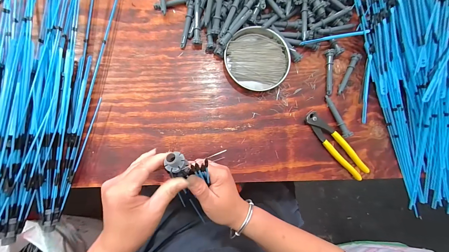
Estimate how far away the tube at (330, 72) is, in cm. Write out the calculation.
Opposite edges: (330, 49), (327, 95)
Real size across the line of sight ≈ 9.9 cm
Apparent size = sqrt((330 - 327)^2 + (95 - 49)^2) = 46 px
Focal length ≈ 210 px
Depth = focal length * real size / apparent size = 210 * 9.9 / 46 = 45.2 cm
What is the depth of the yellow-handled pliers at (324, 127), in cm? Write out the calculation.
Opposite edges: (309, 112), (366, 173)
Real size across the line of sight ≈ 17.3 cm
Apparent size = sqrt((366 - 309)^2 + (173 - 112)^2) = 83 px
Depth = focal length * real size / apparent size = 210 * 17.3 / 83 = 43.8 cm
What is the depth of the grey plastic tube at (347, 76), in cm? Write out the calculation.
Opposite edges: (359, 53), (337, 94)
Real size across the line of sight ≈ 9.9 cm
Apparent size = sqrt((359 - 337)^2 + (94 - 53)^2) = 47 px
Depth = focal length * real size / apparent size = 210 * 9.9 / 47 = 44.2 cm
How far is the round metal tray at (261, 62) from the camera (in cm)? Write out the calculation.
Opposite edges: (223, 59), (290, 59)
Real size across the line of sight ≈ 13.8 cm
Apparent size = 290 - 223 = 67 px
Depth = focal length * real size / apparent size = 210 * 13.8 / 67 = 43.3 cm
